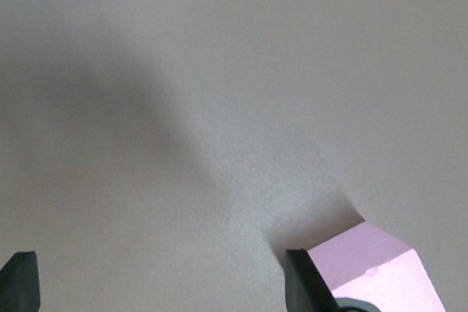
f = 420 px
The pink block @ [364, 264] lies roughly 14 cm from the fingertips.
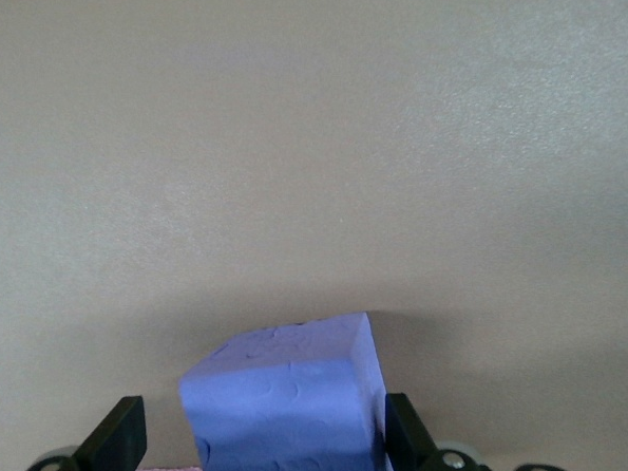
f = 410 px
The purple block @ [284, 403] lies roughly 5 cm from the fingertips.
